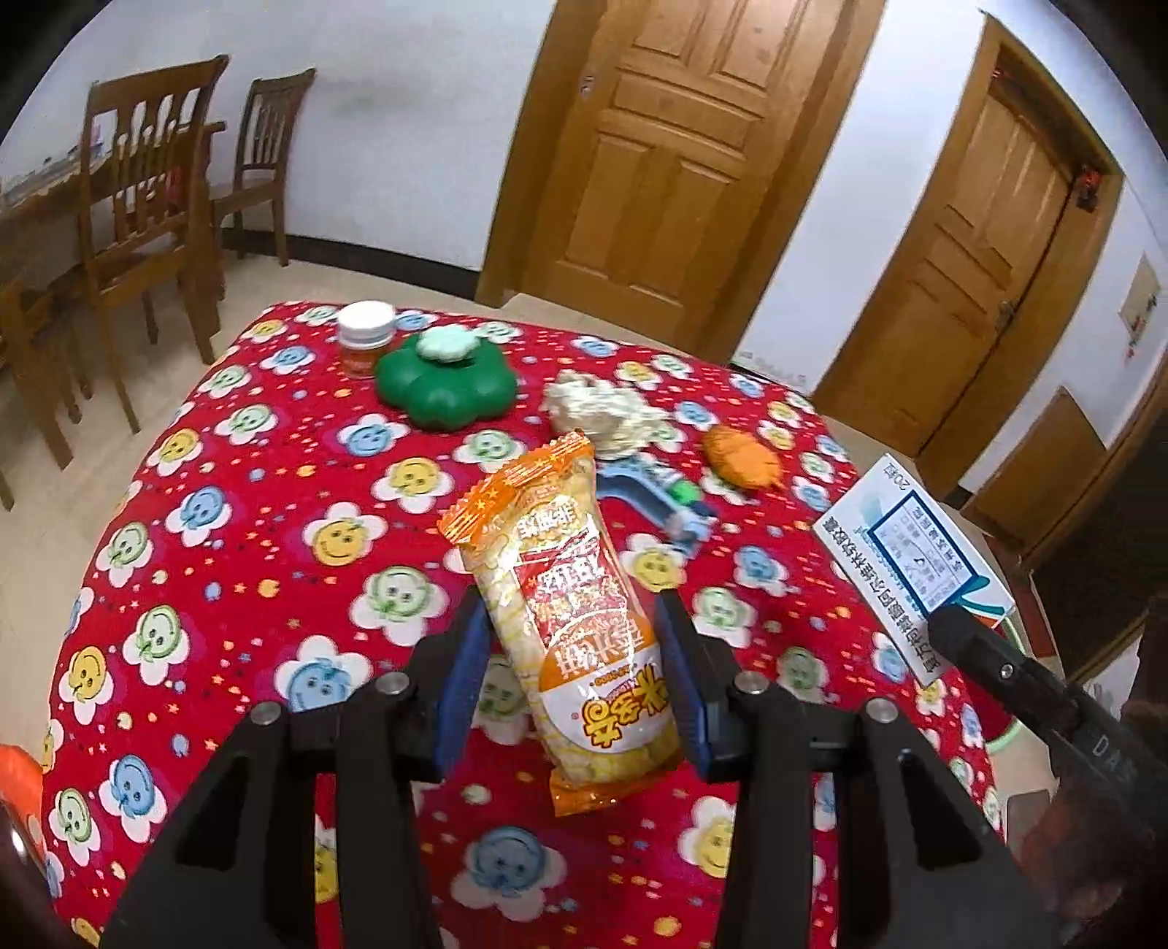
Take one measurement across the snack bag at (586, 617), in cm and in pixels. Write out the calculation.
Physical size ~ 3.6 cm
Opposite edges: (505, 652), (637, 596)
Size in pixels = sqrt((637 - 505)**2 + (652 - 596)**2) = 143 px
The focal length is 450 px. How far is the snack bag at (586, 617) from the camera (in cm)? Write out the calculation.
Distance from the camera = focal length * physical size / size in pixels = 450 * 3.6 / 143 = 11.3 cm
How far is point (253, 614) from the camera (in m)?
0.15
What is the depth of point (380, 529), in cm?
20.3
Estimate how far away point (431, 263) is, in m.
1.53
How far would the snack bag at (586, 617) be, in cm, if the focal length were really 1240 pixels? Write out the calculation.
Distance from the camera = focal length * physical size / size in pixels = 1240 * 3.6 / 143 = 31.2 cm
